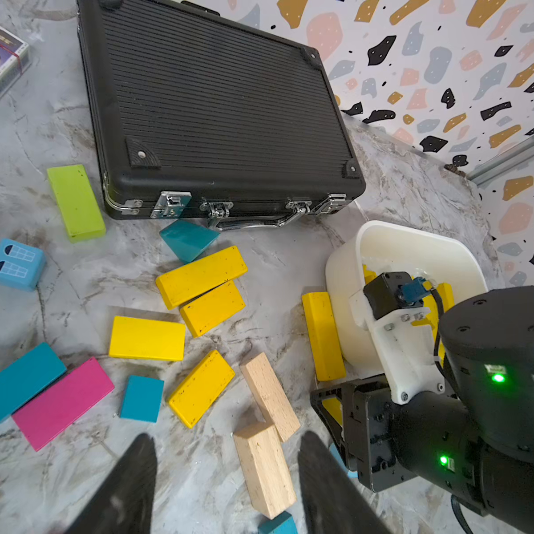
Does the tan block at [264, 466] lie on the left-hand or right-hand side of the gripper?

Easy: right.

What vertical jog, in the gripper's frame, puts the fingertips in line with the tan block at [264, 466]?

Shift 6 inches down.

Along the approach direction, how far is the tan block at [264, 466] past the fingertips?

Roughly 4 inches ahead of the tips.

